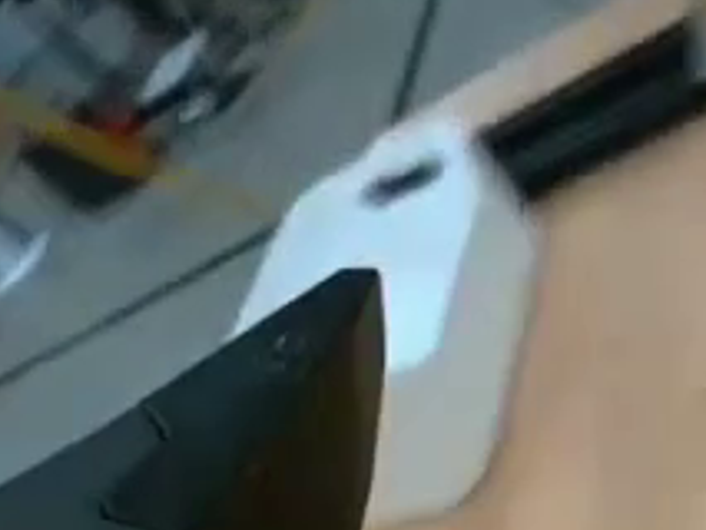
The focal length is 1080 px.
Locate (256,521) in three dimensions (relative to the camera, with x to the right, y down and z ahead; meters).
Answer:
(-0.006, 0.017, 0.078)

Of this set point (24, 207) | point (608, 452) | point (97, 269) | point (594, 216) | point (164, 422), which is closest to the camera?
point (164, 422)

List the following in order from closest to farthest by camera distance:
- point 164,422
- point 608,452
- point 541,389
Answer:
1. point 164,422
2. point 608,452
3. point 541,389

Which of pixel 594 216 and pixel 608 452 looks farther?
pixel 594 216

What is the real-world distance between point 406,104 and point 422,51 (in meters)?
0.283

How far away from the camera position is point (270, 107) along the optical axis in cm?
375.9

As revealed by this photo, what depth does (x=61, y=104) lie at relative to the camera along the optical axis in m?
4.335

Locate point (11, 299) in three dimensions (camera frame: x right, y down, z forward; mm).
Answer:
(-1265, 114, 4303)

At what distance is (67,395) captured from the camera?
3278 millimetres

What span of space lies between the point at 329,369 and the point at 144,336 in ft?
10.354

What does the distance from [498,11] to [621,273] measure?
100.56 inches

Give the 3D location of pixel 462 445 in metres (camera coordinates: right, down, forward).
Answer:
(0.051, 0.080, 0.494)

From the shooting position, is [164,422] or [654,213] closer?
[164,422]

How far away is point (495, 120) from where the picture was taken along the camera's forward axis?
26.53 inches

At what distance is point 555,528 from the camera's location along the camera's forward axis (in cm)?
45.1

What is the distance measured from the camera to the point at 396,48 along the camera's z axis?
10.850 ft

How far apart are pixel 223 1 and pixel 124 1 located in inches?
14.84

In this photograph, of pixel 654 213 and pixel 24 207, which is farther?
pixel 24 207

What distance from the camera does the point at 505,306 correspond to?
21.29 inches

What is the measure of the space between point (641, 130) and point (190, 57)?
3.788 metres

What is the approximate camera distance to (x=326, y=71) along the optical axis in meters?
3.611

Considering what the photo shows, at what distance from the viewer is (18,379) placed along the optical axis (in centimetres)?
365.7
